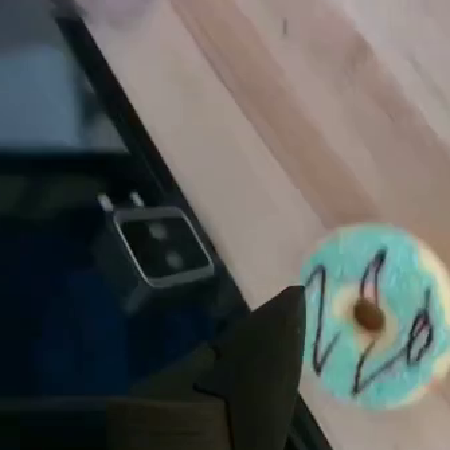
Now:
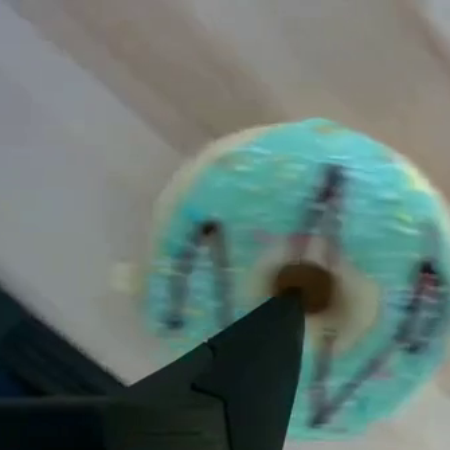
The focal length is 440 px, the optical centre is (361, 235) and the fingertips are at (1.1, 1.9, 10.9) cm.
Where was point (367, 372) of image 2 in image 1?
[383, 368]
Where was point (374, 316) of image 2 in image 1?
[394, 336]
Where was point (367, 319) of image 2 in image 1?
[391, 337]
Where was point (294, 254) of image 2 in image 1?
[361, 293]
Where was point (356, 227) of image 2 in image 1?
[390, 284]
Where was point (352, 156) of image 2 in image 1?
[393, 247]
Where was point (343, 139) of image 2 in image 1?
[391, 238]
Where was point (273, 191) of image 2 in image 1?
[353, 258]
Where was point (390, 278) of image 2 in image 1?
[404, 316]
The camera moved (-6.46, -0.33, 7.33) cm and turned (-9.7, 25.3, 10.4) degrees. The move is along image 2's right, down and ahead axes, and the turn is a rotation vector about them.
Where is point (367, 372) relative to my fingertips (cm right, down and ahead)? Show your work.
Same point in image 1: (383, 368)
Lens distortion: small
Corrected for the turn = (383, 368) rotated by (9.7, -25.3, -10.4) degrees = (202, 307)
Shift in x = 202 - 367 = -165 px
Pixels from centre = 202 - 361 = -159 px
Depth = (focal length * move right - pixels from centre * move ahead) / shift = (440 * (-6.46) - (-159) * 7.33) / (-165) = (-2842.4 - (-1165.47)) / (-165) = -1676.93 / (-165) = 10.2 cm
Right of the camera = (x - centre x) * depth / focal length = (367 - 361) * 10.2 / 440 = 0.1 cm
Down from the camera = (y - centre y) * depth / focal length = (372 - 235) * 10.2 / 440 = 3.2 cm
Offset = (right, down, depth) - fingertips = (0.1, 3.2, 10.2) - (1.1, 1.9, 10.9) = (-1.0, 1.3, -0.7) cm
Between the fingers? yes
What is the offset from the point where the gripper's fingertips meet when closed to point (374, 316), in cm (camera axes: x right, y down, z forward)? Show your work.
Same point in image 1: (394, 336)
Lens distortion: small
Corrected for the turn = (394, 336) rotated by (9.7, -25.3, -10.4) degrees = (206, 273)
Shift in x = 206 - 374 = -168 px
Pixels from centre = 206 - 361 = -155 px
Depth = (focal length * move right - pixels from centre * move ahead) / shift = (440 * (-6.46) - (-155) * 7.33) / (-168) = (-2842.4 - (-1136.15)) / (-168) = -1706.25 / (-168) = 10.2 cm
Right of the camera = (x - centre x) * depth / focal length = (374 - 361) * 10.2 / 440 = 0.3 cm
Down from the camera = (y - centre y) * depth / focal length = (316 - 235) * 10.2 / 440 = 1.9 cm
Offset = (right, down, depth) - fingertips = (0.3, 1.9, 10.2) - (1.1, 1.9, 10.9) = (-0.8, 0.0, -0.7) cm
Between the fingers? yes
